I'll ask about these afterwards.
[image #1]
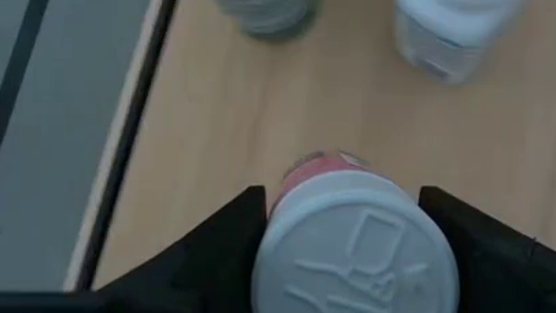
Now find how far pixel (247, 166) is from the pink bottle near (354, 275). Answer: Around 14.6 cm.
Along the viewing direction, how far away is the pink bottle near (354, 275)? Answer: I'd estimate 8.0 cm.
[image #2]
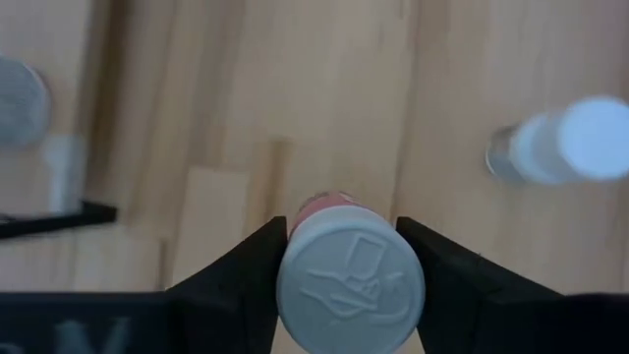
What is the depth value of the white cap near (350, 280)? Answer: About 8.0 cm from the camera.
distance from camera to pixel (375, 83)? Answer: About 20.4 cm from the camera.
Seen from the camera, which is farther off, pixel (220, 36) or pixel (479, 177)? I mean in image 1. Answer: I think pixel (220, 36).
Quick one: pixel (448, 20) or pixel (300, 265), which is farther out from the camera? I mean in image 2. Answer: The farther one is pixel (448, 20).
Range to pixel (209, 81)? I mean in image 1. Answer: It's roughly 23.4 cm from the lens.
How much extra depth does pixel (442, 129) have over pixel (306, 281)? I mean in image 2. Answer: It's 12.0 cm farther away.
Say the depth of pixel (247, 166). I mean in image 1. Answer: Maybe 22.3 cm.
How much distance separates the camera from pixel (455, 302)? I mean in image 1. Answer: I'd say 7.9 cm.
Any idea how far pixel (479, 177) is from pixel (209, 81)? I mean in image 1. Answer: They're about 14.1 cm apart.
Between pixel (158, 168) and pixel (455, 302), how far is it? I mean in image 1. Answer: I get 18.4 cm.
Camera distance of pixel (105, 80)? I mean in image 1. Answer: 123.7 cm, roughly.
